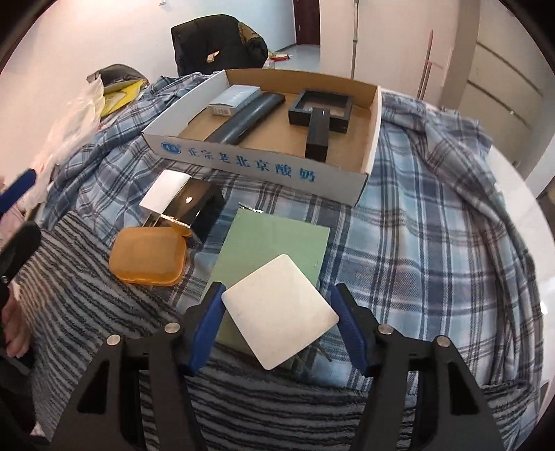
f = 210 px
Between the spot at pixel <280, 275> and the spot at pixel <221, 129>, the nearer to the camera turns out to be the spot at pixel <280, 275>.
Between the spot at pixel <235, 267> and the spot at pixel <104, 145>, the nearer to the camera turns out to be the spot at pixel <235, 267>.
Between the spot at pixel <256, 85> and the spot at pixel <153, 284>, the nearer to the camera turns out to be the spot at pixel <153, 284>.
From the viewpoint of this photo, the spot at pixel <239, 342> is 0.114 m away.
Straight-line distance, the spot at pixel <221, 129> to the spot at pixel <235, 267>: 0.162 m.
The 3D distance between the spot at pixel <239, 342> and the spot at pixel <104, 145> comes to 0.345 m.
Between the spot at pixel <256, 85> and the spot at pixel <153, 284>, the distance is 0.303 m.
